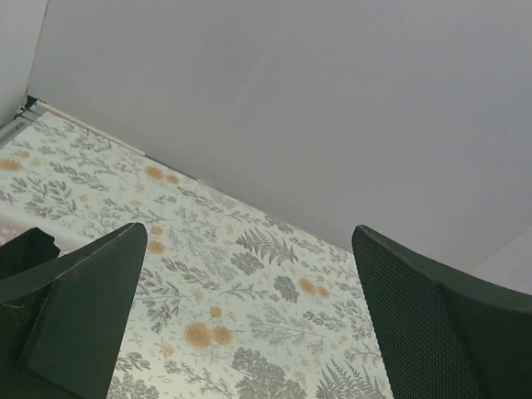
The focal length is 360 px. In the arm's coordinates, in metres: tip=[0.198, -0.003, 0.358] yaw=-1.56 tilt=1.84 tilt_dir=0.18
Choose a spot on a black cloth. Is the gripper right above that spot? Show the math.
Black cloth: at (33, 248)
Where the gripper would land: below the picture
Gap right in the picture: about -0.105 m
Gap up in the picture: about 0.136 m
Picture right, in the arm's axes = (cos(yaw), sin(yaw)) = (cos(-1.56), sin(-1.56)) = (0.011, -1.000)
Picture up, in the arm's axes = (-sin(yaw), cos(yaw)) = (1.000, 0.011)
Move = gap right * picture right + gap up * picture up = -0.105 * (0.011, -1.000) + 0.136 * (1.000, 0.011) = (0.135, 0.106) m
Target = tip + move = (0.198, -0.003) + (0.135, 0.106) = (0.333, 0.103) m
Distance to move = sqrt(0.135^2 + 0.106^2) = 0.172 m
Lined up (within 0.02 m)? 0.172 >= 0.02, so no
